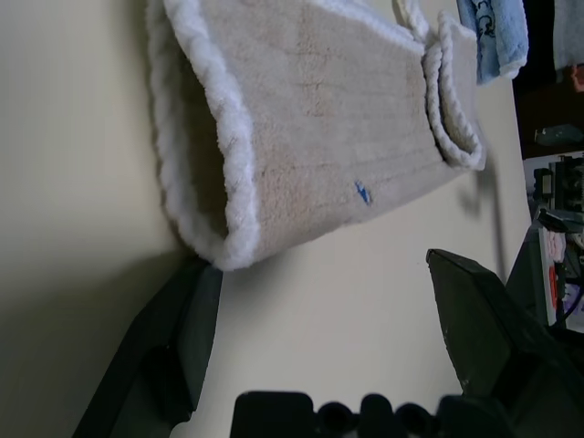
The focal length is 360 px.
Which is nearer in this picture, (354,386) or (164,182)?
(164,182)

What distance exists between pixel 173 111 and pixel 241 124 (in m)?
0.032

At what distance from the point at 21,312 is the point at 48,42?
0.071 meters

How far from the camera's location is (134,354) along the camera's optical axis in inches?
2.86

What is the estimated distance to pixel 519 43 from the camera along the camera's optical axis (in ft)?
1.336

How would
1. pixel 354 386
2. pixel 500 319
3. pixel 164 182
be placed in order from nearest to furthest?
pixel 500 319 < pixel 164 182 < pixel 354 386

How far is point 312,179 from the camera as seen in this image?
0.403 ft

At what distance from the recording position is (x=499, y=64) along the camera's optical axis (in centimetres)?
42.2

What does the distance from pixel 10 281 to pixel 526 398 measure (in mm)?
119

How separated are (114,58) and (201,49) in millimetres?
34

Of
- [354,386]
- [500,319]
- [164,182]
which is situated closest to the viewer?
[500,319]

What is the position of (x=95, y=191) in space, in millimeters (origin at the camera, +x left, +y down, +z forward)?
(56, -9, 102)

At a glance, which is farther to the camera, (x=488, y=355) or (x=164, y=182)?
(x=164, y=182)

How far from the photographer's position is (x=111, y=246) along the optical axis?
4.10 inches

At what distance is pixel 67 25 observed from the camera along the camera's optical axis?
9.9 cm

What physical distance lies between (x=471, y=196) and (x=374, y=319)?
263 millimetres

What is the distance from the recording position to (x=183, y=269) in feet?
0.331

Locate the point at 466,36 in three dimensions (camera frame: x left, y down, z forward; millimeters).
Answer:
(-147, -156, 298)

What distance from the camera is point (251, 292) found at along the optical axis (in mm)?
145

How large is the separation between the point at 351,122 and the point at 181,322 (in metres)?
0.131

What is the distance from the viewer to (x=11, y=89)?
8.8 cm

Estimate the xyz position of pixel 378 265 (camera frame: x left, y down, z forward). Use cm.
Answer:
(-5.5, 2.7, 22.8)

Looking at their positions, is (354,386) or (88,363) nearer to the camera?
(88,363)
